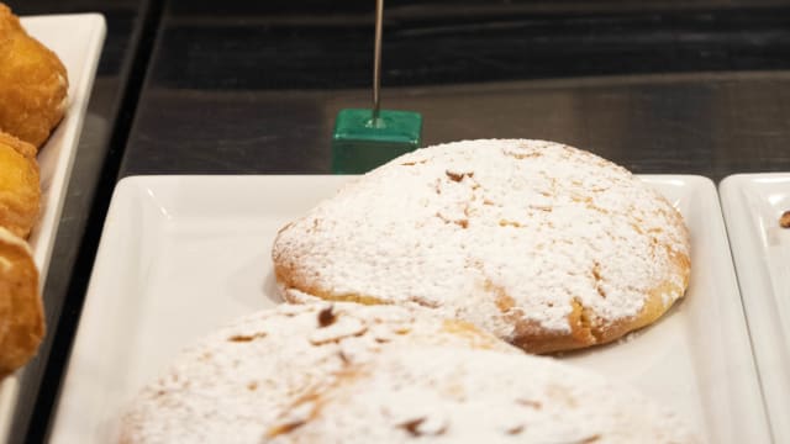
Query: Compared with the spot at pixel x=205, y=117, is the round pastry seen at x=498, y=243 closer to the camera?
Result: yes
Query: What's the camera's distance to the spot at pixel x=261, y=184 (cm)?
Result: 61.8
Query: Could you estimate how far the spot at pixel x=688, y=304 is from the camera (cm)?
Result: 57.2
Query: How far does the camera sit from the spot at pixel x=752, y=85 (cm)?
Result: 72.9
